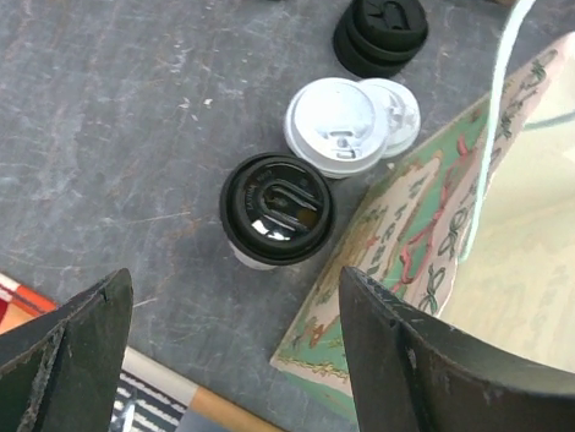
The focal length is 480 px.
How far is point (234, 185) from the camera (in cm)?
36.1
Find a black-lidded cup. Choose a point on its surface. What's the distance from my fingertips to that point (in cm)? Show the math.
Where the fingertips would meet: pixel (233, 278), depth ≈ 14.9 cm
Black-lidded cup: pixel (277, 207), depth ≈ 35.4 cm
Forward = object depth − fingertip depth = 35.4 − 14.9 = 20.5 cm
Right of the fingertips ≈ 2.9 cm
Down from the fingertips ≈ -2.7 cm
Straight-line distance = √(forward² + right² + down²) = √(20.5² + 2.9² + (-2.7)²) = 20.9 cm
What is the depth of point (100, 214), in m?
0.468
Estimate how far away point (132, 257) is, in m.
0.459
